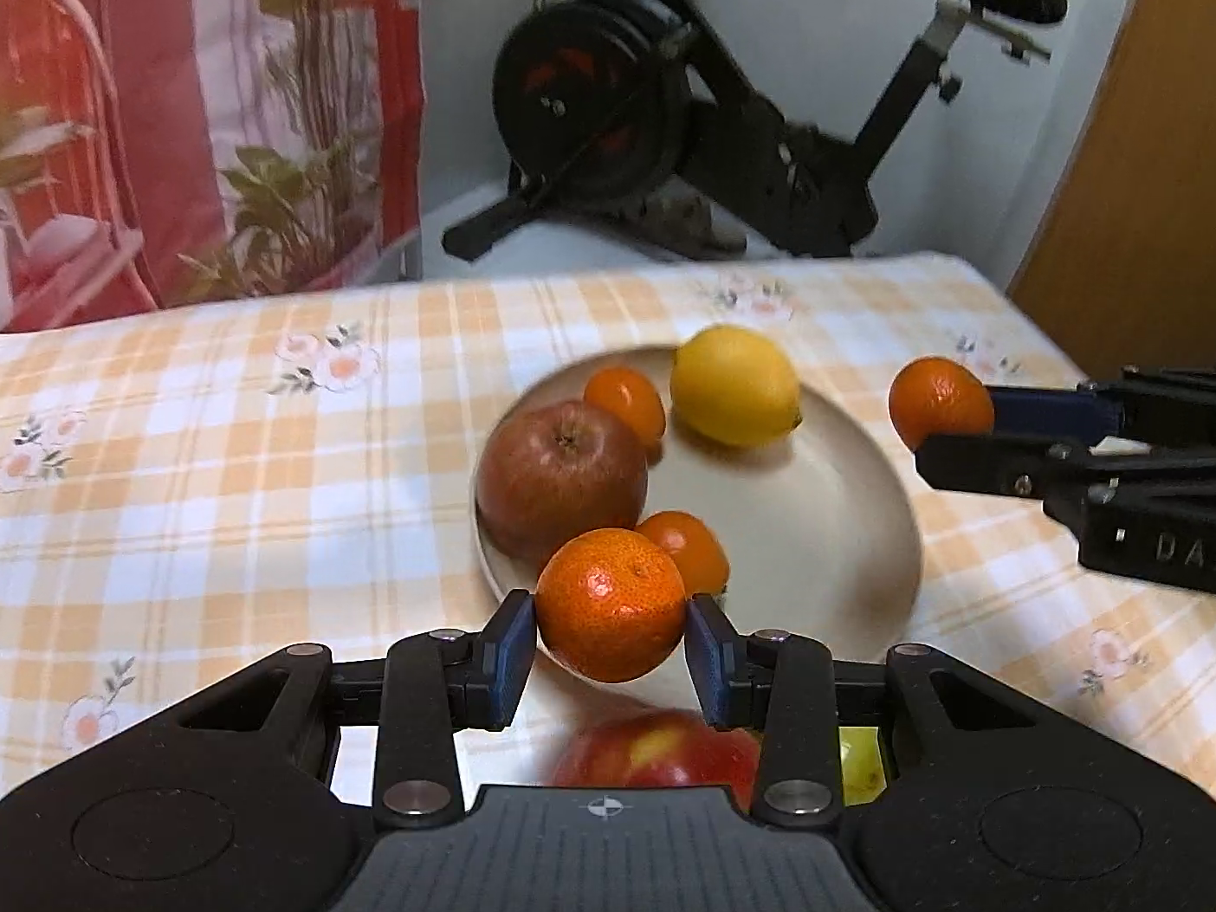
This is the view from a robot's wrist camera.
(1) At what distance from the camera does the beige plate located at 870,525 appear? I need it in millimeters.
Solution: Around 287 mm.
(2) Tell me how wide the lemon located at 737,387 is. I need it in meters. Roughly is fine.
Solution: Something like 0.06 m.
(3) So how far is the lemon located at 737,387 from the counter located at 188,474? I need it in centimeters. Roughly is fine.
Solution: Somewhere around 27 cm.
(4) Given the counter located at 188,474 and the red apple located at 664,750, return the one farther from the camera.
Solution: The counter.
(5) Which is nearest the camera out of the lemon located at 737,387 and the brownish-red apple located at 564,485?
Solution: It looks like the brownish-red apple is nearer.
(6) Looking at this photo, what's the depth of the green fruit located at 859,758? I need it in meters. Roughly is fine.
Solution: I'd estimate 0.18 m.
